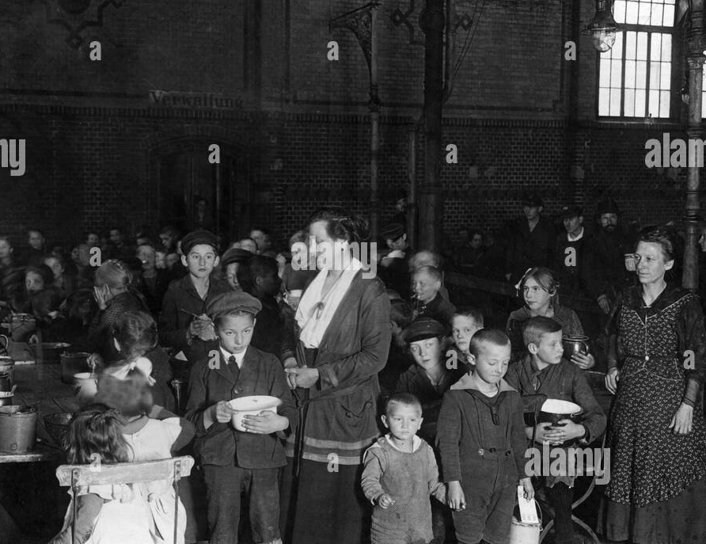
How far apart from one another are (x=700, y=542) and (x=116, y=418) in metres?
2.97

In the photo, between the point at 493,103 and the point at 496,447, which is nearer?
the point at 496,447

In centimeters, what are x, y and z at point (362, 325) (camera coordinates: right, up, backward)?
(4, -26, -447)

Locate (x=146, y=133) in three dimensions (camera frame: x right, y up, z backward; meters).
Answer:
(-3.11, 2.08, -13.96)

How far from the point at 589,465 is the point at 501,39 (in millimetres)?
11907

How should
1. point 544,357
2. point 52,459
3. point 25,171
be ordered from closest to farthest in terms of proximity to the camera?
1. point 52,459
2. point 544,357
3. point 25,171

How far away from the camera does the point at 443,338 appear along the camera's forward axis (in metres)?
4.86

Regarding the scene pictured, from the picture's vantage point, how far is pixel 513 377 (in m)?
4.86

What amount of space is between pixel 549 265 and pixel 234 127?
5793 mm

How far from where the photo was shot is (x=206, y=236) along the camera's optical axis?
216 inches

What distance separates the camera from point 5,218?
44.0 feet

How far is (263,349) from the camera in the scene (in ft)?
16.9

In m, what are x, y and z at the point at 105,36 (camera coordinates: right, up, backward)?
(-3.60, 3.43, -13.55)

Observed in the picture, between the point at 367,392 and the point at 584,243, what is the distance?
6.41 meters

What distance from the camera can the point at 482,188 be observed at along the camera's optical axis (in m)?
16.0

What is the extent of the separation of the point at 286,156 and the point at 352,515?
10686mm

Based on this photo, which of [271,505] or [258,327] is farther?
[258,327]

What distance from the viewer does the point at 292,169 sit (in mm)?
14769

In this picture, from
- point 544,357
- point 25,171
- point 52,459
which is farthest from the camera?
point 25,171

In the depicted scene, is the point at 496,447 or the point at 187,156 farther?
the point at 187,156

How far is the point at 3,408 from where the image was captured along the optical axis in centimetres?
398

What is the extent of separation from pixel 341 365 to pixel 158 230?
1004 centimetres

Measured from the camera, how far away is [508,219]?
1616 centimetres
